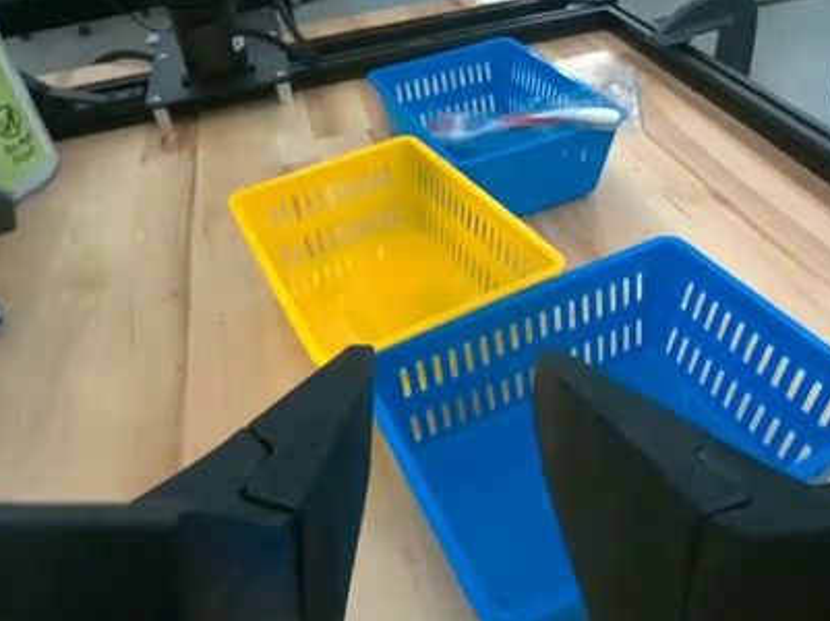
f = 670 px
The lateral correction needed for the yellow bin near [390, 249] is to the left.
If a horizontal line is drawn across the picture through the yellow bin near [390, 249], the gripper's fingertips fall below it.
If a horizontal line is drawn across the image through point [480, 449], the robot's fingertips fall above it.
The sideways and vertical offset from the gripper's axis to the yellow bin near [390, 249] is 2 centimeters to the left and 8 centimeters down.
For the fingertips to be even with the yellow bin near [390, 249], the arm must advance 27 centimeters.
